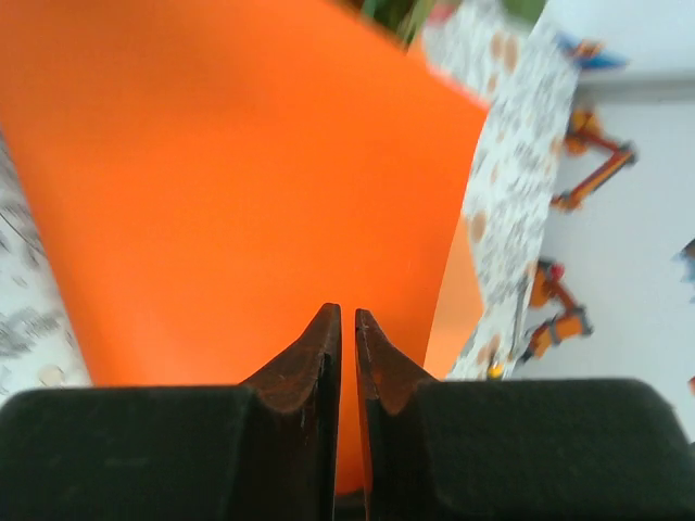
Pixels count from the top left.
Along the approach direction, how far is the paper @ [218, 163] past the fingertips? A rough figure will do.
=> I'd say 10 centimetres.
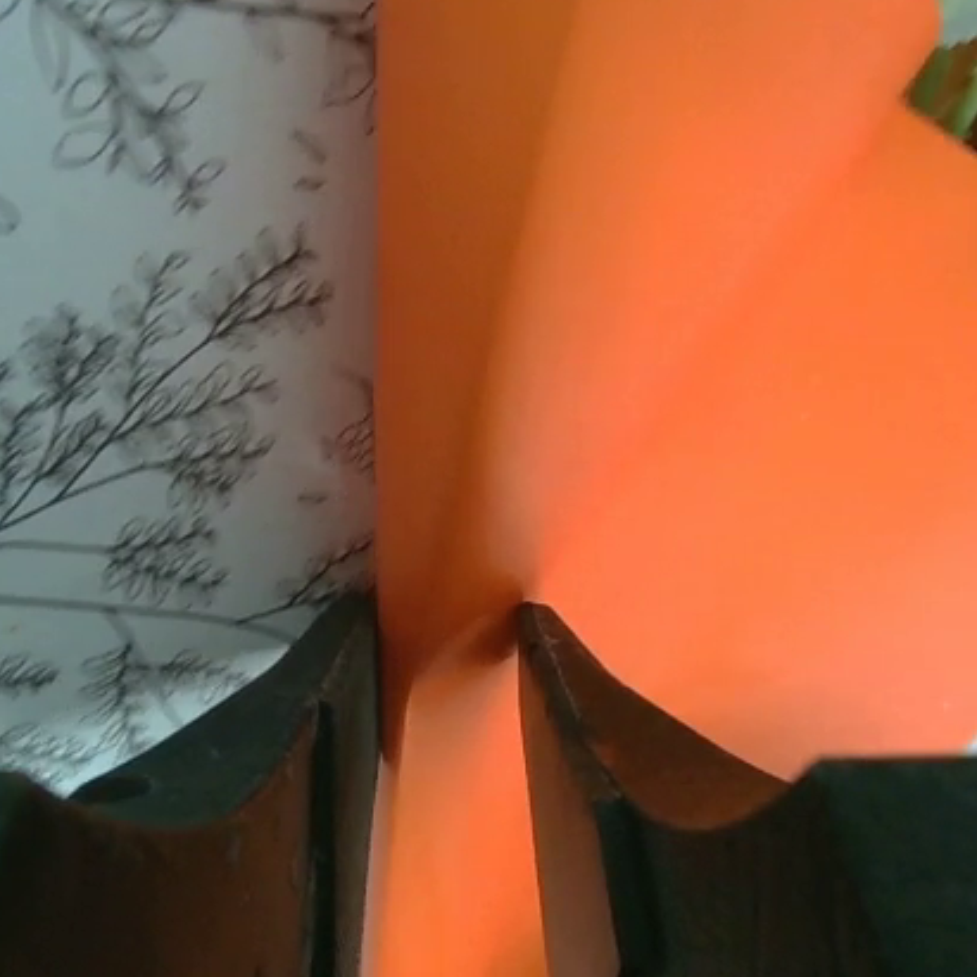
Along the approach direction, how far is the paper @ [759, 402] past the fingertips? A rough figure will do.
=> I'd say 5 centimetres.
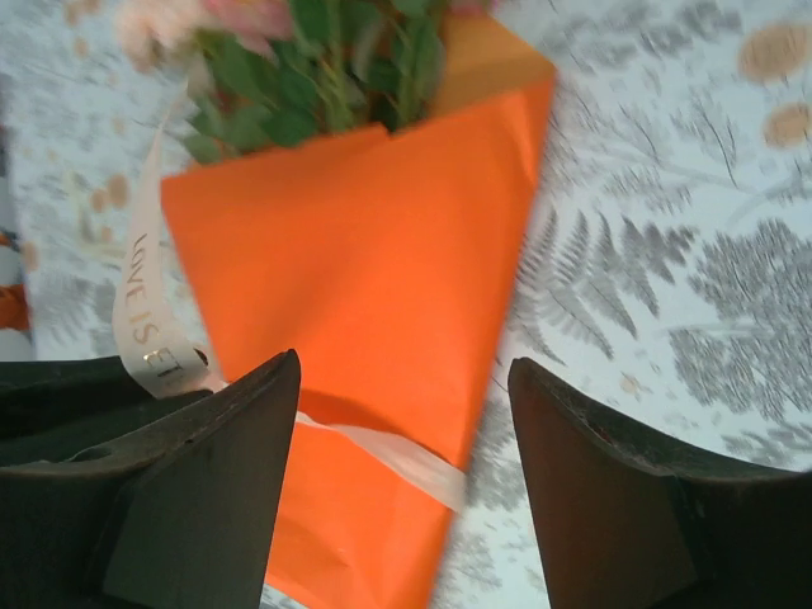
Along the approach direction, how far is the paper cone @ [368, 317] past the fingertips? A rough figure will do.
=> I'd say 14 centimetres.
